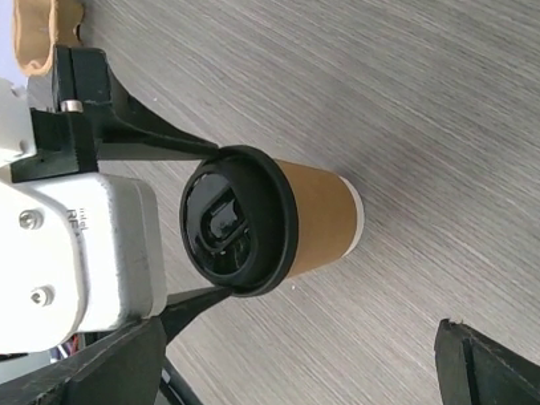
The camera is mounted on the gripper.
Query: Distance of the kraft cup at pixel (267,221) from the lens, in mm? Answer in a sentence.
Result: Relative to the camera, the kraft cup at pixel (267,221) sits at a depth of 279mm.
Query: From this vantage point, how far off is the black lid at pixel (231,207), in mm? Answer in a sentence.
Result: The black lid at pixel (231,207) sits 285mm from the camera.
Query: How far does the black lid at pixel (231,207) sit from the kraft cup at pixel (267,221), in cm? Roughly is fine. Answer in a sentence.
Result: From the kraft cup at pixel (267,221) to the black lid at pixel (231,207) it is 2cm.
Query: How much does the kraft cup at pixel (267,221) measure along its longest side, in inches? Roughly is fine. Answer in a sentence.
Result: The estimate for the length of the kraft cup at pixel (267,221) is 4in.
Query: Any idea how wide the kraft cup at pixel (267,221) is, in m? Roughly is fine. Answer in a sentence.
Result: The real-world width of the kraft cup at pixel (267,221) is close to 0.08m.
